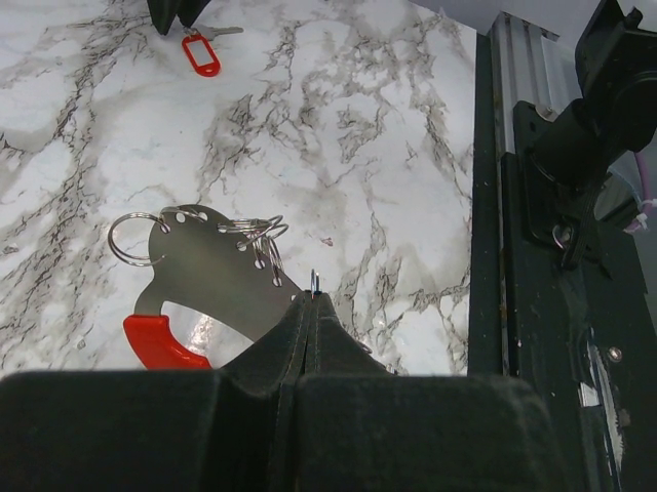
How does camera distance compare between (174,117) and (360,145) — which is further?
(360,145)

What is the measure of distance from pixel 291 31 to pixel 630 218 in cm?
38.4

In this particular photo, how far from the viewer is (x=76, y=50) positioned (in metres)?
0.311

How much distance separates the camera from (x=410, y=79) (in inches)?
16.47

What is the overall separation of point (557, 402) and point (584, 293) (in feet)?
0.328

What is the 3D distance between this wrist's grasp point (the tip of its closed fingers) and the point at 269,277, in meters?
0.021

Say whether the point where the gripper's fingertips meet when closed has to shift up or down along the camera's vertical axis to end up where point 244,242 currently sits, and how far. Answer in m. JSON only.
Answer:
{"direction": "up", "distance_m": 0.022}

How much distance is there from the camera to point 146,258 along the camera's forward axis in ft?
0.772

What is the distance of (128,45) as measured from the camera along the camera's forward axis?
0.330 meters

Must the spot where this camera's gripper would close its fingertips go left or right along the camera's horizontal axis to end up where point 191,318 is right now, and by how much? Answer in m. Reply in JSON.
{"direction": "left", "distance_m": 0.072}

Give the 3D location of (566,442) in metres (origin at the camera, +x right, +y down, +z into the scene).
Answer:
(0.145, 0.118, 0.246)

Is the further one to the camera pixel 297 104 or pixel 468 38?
pixel 468 38

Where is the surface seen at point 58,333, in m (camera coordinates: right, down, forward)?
(-0.138, 0.042, 0.201)

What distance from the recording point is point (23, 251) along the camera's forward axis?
21.9 centimetres

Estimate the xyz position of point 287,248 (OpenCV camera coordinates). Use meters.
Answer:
(-0.029, -0.002, 0.266)

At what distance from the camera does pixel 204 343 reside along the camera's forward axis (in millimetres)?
218

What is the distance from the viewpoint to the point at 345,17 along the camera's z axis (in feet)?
1.477

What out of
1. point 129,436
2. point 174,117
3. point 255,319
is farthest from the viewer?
point 174,117

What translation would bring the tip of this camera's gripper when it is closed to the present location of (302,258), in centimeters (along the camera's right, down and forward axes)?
(-1.3, -1.4, 11.6)

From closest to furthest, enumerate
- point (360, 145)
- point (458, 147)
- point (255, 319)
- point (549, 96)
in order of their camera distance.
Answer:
point (255, 319) → point (360, 145) → point (458, 147) → point (549, 96)

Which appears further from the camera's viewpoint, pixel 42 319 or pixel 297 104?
pixel 297 104

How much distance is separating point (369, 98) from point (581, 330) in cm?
26.6

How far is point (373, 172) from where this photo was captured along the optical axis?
12.87 inches

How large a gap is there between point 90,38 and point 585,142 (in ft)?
1.359

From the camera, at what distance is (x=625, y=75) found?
0.901ft

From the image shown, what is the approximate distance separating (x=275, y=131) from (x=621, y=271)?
0.314 metres

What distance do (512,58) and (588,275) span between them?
0.326 m
